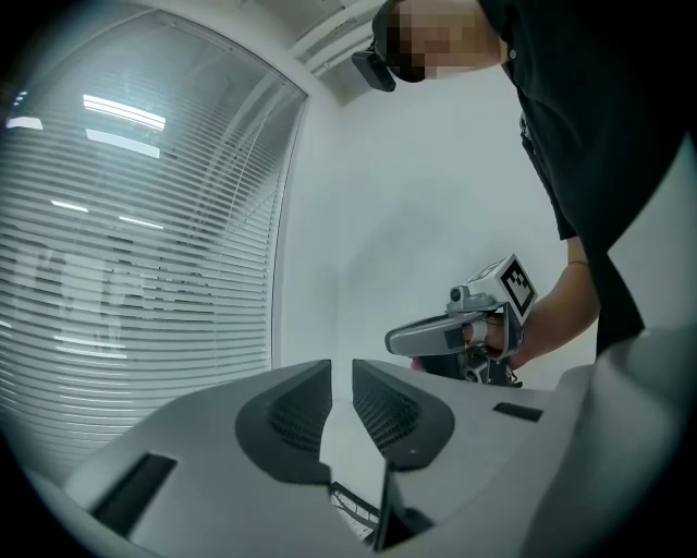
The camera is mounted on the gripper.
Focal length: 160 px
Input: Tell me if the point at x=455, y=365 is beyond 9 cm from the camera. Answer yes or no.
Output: yes
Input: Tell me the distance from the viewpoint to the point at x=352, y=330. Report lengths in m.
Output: 0.630 m
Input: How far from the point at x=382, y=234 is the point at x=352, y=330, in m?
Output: 0.393 m
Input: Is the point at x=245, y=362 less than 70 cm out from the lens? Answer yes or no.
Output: yes
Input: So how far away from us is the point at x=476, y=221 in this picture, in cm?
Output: 44.0 cm
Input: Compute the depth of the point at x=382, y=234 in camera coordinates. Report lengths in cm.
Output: 61.3 cm
